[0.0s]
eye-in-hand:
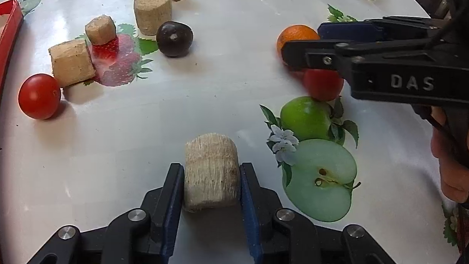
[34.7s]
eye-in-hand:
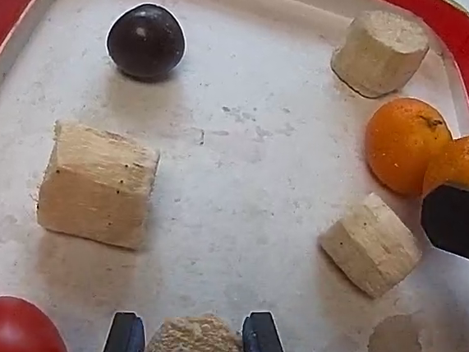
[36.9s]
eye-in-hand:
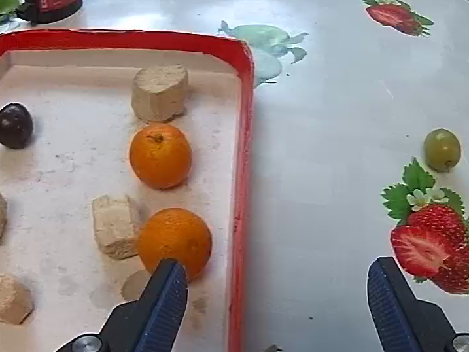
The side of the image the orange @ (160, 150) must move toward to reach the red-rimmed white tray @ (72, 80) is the left.
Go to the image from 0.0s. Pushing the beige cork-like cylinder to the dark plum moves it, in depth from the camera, farther
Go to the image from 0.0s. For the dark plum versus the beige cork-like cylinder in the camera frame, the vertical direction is up.
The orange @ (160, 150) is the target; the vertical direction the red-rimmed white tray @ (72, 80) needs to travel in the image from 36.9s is down.
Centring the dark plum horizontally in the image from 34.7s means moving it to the right.
